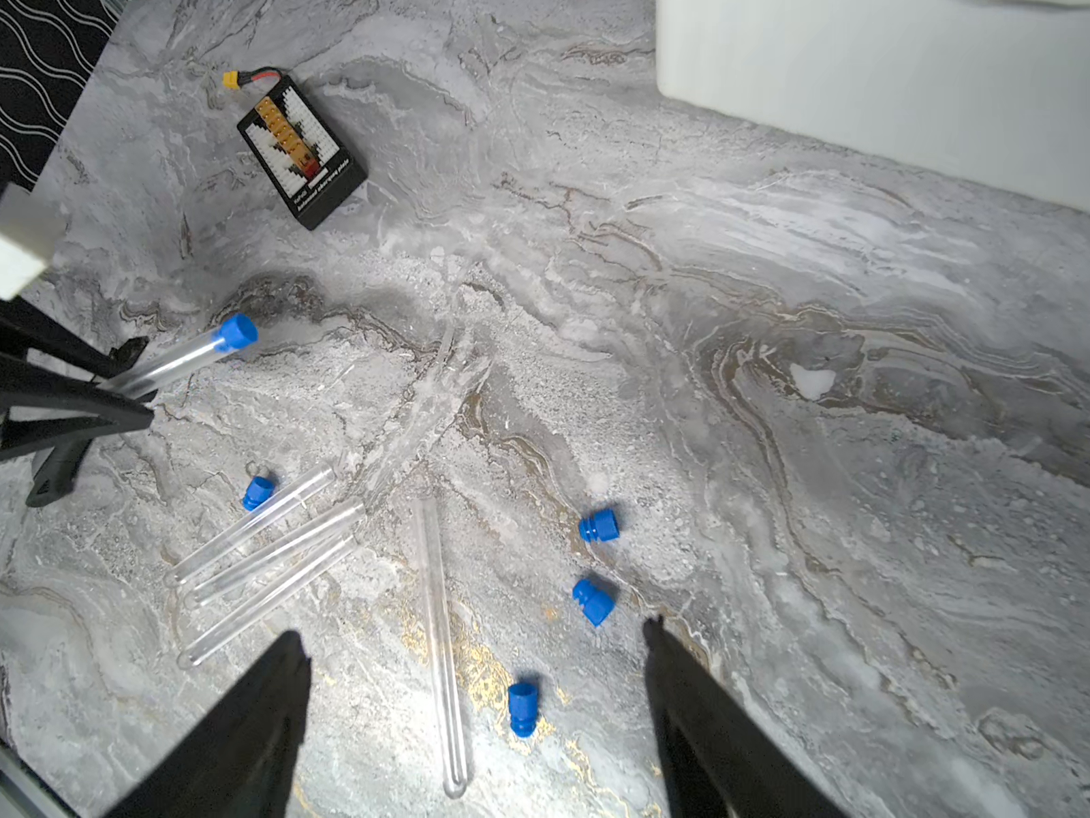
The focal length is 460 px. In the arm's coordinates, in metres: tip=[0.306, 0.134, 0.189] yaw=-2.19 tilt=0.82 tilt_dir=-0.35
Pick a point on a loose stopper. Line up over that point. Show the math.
Loose stopper: pixel (593, 601)
Spot straight below the gripper: (570, 599)
Gap right in the image ≈ 0.014 m
Gap up in the image ≈ 0.000 m
Image right, in the arm's axes = (cos(yaw), sin(yaw)) = (cos(-2.19), sin(-2.19)) = (-0.580, -0.814)
Image up, in the arm's axes = (-sin(yaw), cos(yaw)) = (0.814, -0.580)
Move = gap right × image right + gap up × image up = 0.014 × (-0.580, -0.814) + 0.000 × (0.814, -0.580) = (-0.008, -0.011) m
Goal = tip + move = (0.306, 0.134) + (-0.008, -0.011) = (0.298, 0.123) m
Distance to move = √((-0.008)² + (-0.011)²) = 0.014 m
Lined up before the move (within 0.02 m)? 0.014 < 0.02, so yes
